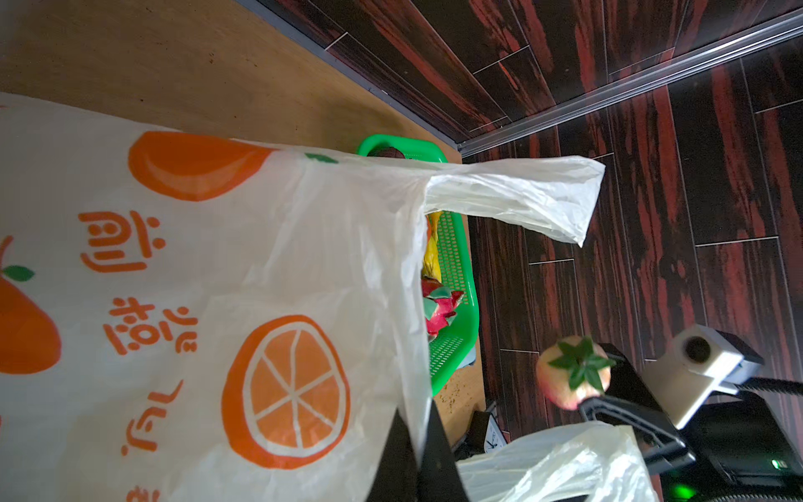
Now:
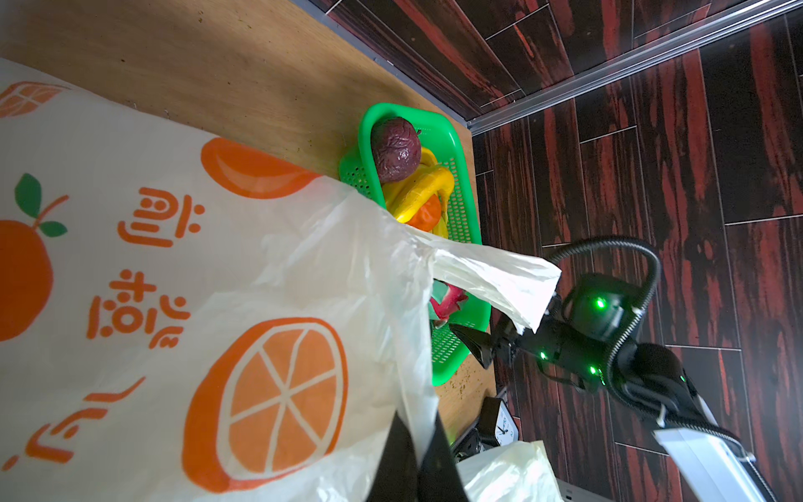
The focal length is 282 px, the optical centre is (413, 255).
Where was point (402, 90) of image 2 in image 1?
[396, 118]
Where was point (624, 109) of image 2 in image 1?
[602, 137]
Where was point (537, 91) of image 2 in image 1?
[522, 118]
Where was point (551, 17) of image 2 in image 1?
[532, 56]
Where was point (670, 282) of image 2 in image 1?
[648, 299]
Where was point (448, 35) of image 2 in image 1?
[439, 70]
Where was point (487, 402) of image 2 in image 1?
[476, 416]
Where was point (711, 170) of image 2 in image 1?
[681, 195]
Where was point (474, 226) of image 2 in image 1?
[462, 246]
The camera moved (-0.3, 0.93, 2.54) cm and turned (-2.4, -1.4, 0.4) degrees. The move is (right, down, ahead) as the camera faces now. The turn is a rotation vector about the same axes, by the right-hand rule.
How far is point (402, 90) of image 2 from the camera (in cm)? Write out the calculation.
Same point in image 1: (396, 118)
Lens distortion: small, but non-square pixels can throw off triangulation
Depth ≈ 55.9 cm
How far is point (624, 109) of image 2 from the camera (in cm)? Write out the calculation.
Same point in image 1: (602, 137)
Lens distortion: small, but non-square pixels can throw off triangulation
Depth ≈ 63.3 cm
